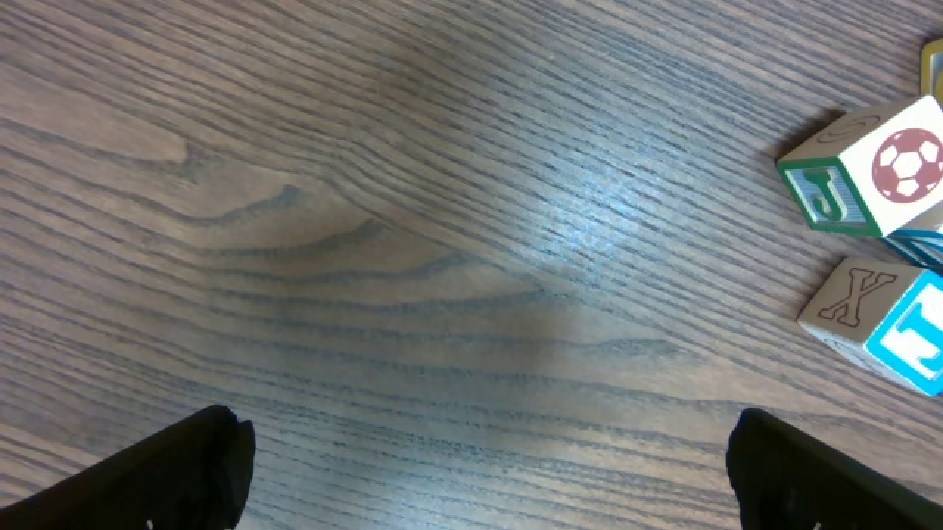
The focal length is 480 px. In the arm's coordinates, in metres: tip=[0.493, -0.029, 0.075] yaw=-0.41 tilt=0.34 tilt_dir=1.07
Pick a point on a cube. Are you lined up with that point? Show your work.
Cube: pixel (862, 174)
Where the gripper would land: (463, 334)
Error right in the picture ≈ 0.115 m
Error up in the picture ≈ 0.057 m
Picture right, in the arm's axes = (cos(yaw), sin(yaw)) = (cos(-0.41), sin(-0.41)) = (0.917, -0.399)
Picture up, in the arm's axes = (-sin(yaw), cos(yaw)) = (0.399, 0.917)
Move = error right × picture right + error up × picture up = 0.115 × (0.917, -0.399) + 0.057 × (0.399, 0.917) = (0.128, 0.006) m
Goal = tip + move = (0.493, -0.029) + (0.128, 0.006) = (0.621, -0.023) m
Distance to move = √(0.128² + 0.006²) = 0.128 m
Lined up (within 0.02 m)? 0.128 ≥ 0.02, so no
